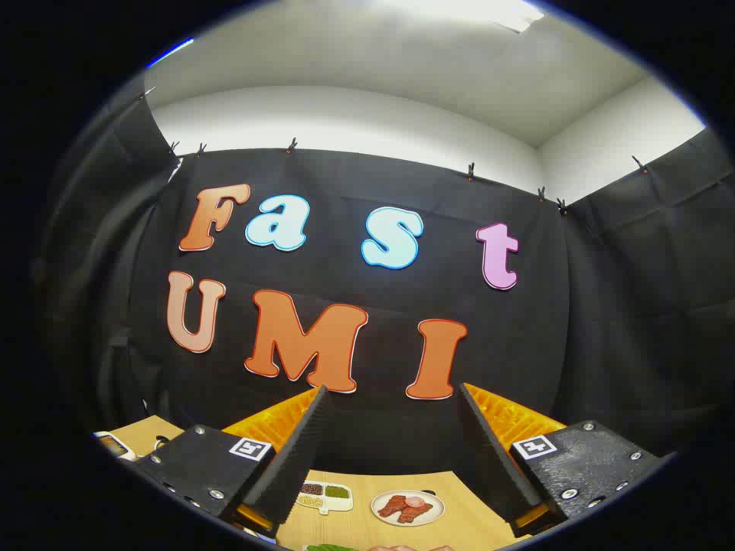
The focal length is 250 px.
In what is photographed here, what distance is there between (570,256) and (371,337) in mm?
937

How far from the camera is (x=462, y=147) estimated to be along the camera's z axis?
1.61 metres

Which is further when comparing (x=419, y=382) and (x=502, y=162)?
(x=502, y=162)

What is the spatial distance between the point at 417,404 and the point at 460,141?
6.631 feet

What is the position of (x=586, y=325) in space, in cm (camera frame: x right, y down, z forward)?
(82.8, 21.4, 67.2)

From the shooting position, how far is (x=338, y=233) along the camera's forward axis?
80.3cm

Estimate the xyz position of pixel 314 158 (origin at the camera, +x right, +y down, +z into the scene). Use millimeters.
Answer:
(-237, -562, 940)

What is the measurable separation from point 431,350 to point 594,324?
669mm

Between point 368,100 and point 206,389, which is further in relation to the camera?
point 368,100

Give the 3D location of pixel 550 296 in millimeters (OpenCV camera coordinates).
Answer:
(702, 88, 785)

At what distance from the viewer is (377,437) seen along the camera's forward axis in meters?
0.63

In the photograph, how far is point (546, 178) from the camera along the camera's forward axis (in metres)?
1.74

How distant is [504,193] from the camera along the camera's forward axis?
0.95 m

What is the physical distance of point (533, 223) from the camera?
0.90 m

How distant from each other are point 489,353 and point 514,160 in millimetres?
1935

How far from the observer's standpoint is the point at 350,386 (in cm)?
66.6

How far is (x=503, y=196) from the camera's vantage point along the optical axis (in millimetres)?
937

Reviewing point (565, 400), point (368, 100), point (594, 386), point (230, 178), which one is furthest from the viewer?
point (368, 100)

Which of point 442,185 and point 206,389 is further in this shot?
point 442,185

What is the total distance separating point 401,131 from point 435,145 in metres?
0.28

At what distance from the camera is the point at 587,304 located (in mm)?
698

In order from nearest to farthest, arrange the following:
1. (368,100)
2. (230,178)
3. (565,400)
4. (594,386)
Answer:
(594,386), (565,400), (230,178), (368,100)

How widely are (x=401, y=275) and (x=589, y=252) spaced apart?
848 mm
